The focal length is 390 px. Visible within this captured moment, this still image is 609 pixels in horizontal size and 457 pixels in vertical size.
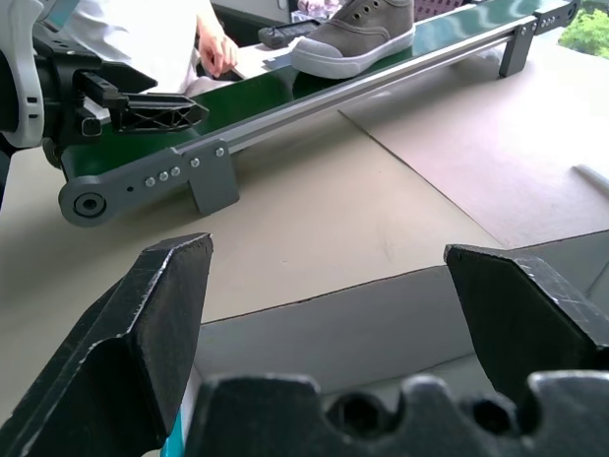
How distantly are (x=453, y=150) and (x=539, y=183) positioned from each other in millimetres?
89

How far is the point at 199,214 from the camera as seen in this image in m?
0.36

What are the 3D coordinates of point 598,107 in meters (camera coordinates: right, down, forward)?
(0.335, -0.137, 0.442)

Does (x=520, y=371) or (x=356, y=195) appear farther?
(x=356, y=195)

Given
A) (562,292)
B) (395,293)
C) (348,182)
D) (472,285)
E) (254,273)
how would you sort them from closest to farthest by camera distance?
(562,292), (472,285), (395,293), (254,273), (348,182)

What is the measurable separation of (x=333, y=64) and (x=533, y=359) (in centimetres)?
36.5

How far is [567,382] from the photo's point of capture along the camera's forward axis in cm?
5.1

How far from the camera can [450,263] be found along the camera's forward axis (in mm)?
104

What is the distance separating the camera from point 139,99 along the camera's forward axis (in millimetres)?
284

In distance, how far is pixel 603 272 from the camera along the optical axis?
0.21 m

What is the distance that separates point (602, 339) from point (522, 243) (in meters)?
0.28

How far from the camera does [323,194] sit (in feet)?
1.21

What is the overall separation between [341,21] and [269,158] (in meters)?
0.16

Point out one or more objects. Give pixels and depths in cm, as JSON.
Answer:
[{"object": "shoe", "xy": [361, 34], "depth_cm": 40.2}]

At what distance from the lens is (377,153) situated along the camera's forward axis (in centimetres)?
41.6

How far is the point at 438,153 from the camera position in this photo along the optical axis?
404 millimetres

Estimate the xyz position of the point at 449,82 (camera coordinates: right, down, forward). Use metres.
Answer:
(0.193, -0.195, 0.520)

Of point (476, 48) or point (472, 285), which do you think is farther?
point (476, 48)
